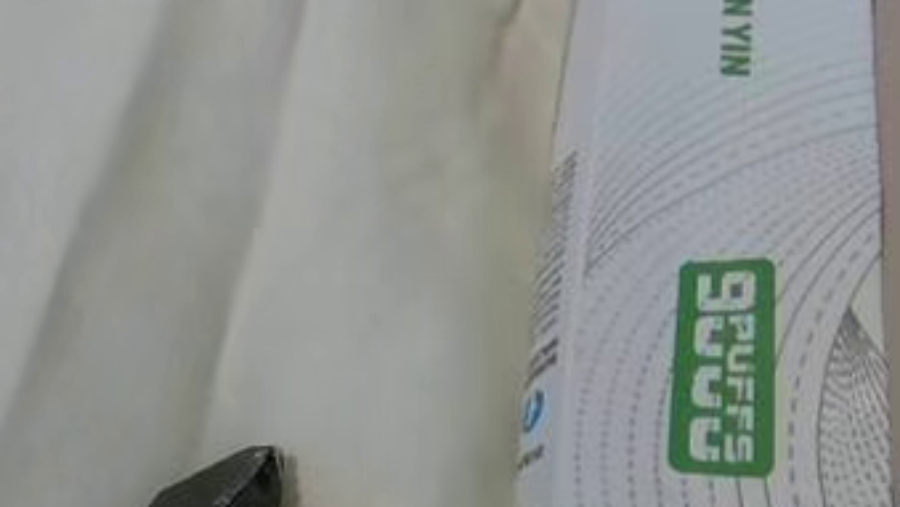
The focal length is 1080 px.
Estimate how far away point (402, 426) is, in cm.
11.6
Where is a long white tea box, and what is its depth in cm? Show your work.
Location: (723, 248)
Edge pixels: (550, 226), (882, 226)
Size in pixels = 882 - 550 = 332 px
True size ≈ 3.3 cm
Distance = focal length * true size / size in pixels = 1080 * 3.3 / 332 = 10.7 cm
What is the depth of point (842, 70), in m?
0.118
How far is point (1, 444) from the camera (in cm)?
10.6
